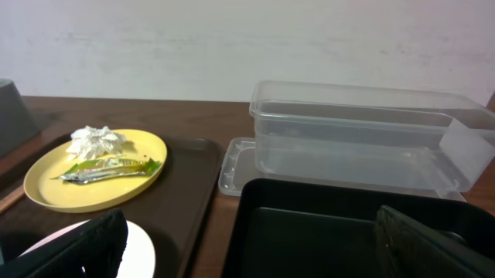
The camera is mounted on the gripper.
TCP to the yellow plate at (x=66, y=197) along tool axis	19cm
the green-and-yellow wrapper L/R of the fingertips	Left
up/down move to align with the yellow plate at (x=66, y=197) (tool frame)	Down: 13cm
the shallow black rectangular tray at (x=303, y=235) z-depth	28cm
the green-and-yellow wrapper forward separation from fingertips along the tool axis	23cm
